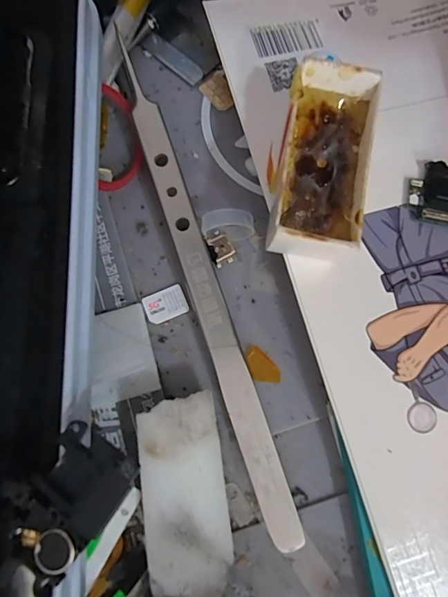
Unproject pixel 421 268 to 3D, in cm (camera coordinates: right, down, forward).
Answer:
(5.5, -0.8, 10.9)

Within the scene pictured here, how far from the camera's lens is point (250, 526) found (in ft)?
0.343

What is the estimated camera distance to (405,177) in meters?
0.114

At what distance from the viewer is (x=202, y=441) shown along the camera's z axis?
0.098m

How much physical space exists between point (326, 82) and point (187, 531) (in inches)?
4.59

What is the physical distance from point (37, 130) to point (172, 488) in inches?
3.71

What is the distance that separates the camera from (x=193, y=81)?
0.131 meters

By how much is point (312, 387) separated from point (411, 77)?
0.332ft

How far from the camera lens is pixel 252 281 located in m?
0.118

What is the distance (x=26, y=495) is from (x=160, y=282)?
6.4cm

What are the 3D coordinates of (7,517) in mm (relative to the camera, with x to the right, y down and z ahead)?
(-43, 43, 77)

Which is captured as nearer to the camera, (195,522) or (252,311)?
(195,522)

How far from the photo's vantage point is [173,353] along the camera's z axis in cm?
11.5

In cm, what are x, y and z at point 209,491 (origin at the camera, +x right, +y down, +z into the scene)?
(-0.3, 4.7, 9.5)

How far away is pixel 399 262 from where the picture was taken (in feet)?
0.357

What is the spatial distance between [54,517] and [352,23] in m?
0.160

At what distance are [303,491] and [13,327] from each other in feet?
0.283

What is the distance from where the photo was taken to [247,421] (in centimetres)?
10.6

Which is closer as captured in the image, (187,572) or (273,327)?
(187,572)

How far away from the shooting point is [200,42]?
0.441 ft
